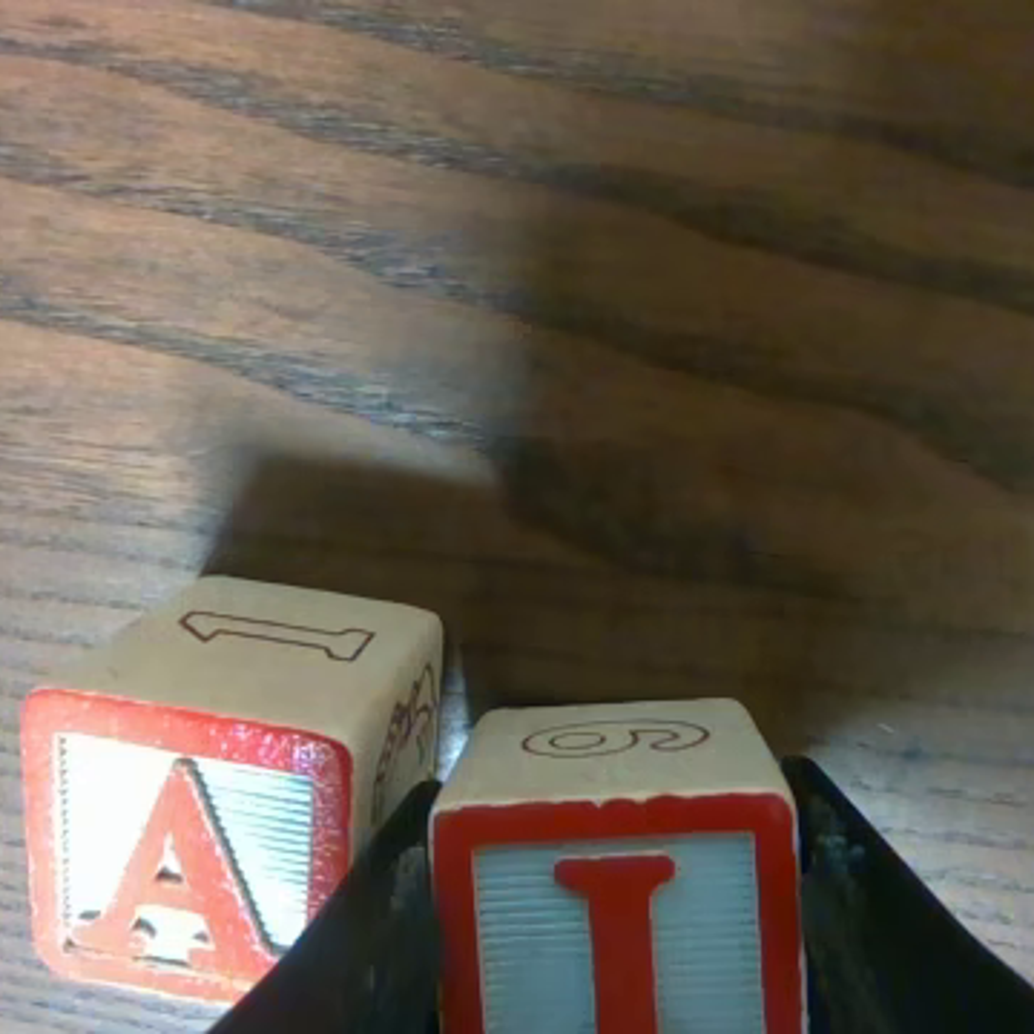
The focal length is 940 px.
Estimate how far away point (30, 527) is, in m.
0.107
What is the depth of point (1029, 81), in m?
0.086
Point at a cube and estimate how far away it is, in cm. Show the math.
Location: (228, 745)
Edges: (25, 759), (382, 815)
Span in pixels = √((382 - 25)² + (815 - 759)²) = 361 px
True span ≈ 3.1 cm
Distance from the camera = focal length · true span / span in pixels = 940 · 3.1 / 361 = 8.1 cm
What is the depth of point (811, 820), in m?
0.079
